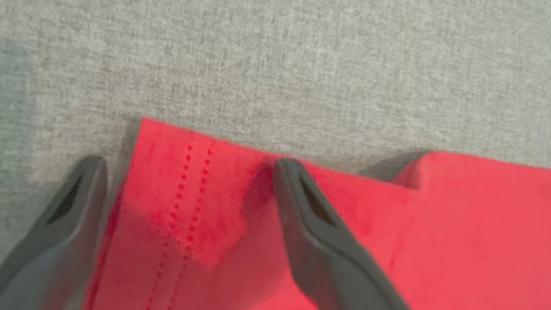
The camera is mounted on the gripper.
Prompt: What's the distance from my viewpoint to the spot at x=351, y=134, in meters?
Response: 0.140 meters.

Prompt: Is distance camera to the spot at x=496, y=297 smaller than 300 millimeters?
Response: Yes.

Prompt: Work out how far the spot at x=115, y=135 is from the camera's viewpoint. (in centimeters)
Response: 9.5 centimeters.

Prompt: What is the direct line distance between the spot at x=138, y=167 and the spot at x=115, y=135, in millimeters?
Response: 9 millimeters.

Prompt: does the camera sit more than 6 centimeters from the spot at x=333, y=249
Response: Yes.

